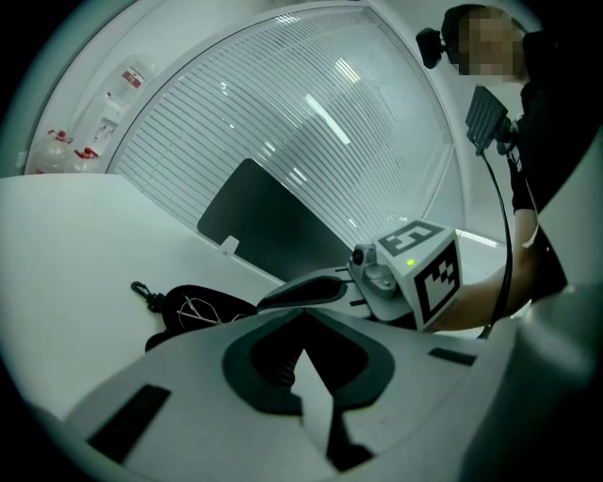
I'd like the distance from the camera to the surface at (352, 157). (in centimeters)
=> Approximately 44.7 cm.
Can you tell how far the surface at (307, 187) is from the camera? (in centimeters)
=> Approximately 42.1 cm.
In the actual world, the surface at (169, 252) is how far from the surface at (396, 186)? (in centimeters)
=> Approximately 81.2 cm.
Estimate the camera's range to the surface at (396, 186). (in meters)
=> Approximately 0.561 m.
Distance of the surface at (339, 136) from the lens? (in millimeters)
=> Approximately 405 mm.
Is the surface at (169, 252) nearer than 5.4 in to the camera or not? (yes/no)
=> No.
